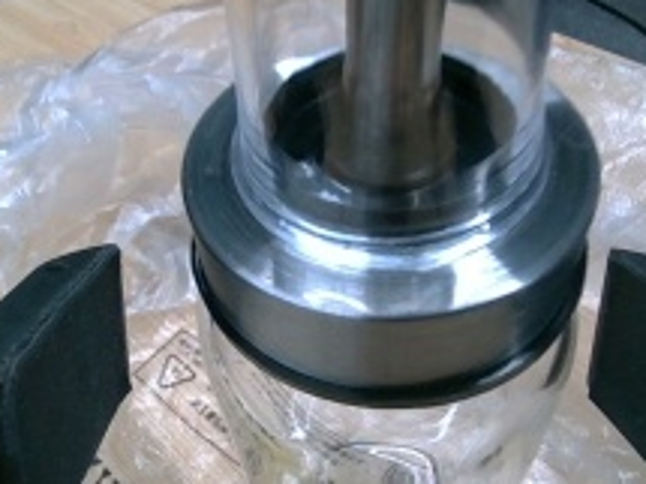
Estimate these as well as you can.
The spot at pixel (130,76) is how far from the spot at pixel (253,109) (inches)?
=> 7.6 inches
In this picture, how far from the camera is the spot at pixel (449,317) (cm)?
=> 6.6 centimeters
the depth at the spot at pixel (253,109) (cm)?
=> 6.6 centimeters
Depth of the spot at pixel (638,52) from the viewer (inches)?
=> 55.4 inches
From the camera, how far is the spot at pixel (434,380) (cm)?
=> 7.4 centimeters
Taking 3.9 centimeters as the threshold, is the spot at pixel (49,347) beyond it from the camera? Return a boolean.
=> true
